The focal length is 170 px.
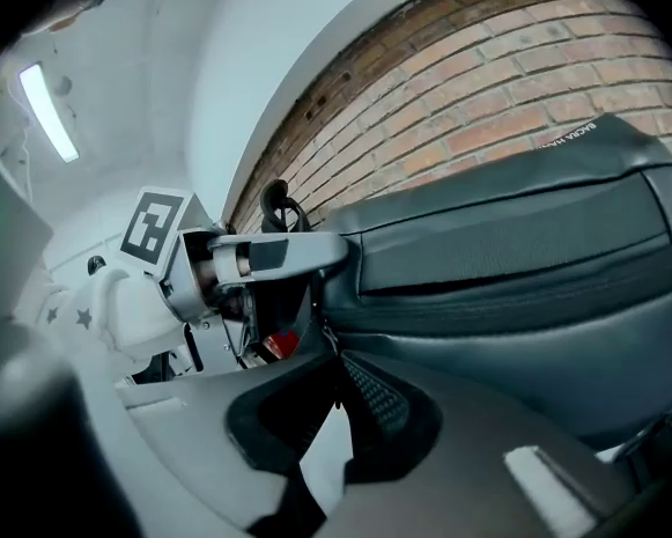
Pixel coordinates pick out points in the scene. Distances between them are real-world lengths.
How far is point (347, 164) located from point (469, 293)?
1.772 feet

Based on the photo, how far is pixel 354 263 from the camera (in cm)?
13.4

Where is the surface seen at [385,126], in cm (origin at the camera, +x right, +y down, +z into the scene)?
(12.7, -37.1, 36.8)

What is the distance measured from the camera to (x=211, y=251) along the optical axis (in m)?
0.118

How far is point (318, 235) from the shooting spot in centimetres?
13.1

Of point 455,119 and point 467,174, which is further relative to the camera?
point 455,119

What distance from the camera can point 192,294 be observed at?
9.7cm

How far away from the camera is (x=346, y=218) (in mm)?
156

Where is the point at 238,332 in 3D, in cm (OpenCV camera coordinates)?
(-8.1, 5.3, 13.1)

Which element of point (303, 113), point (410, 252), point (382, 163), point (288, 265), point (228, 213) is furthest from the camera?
point (228, 213)

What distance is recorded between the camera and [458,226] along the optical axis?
0.275 ft

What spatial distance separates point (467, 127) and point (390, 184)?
235 millimetres

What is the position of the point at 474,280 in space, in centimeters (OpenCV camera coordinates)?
(6.8, 0.6, 7.1)

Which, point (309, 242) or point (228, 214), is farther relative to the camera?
point (228, 214)

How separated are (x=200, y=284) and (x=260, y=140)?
2.551ft

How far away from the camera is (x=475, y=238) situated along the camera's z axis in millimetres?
75

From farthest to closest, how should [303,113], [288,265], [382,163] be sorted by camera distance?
[303,113]
[382,163]
[288,265]

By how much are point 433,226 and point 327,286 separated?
3.63 inches

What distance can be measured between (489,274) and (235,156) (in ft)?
3.291

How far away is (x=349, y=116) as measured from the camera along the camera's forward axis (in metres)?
0.415

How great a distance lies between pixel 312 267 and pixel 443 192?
105mm

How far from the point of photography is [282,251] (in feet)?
0.412
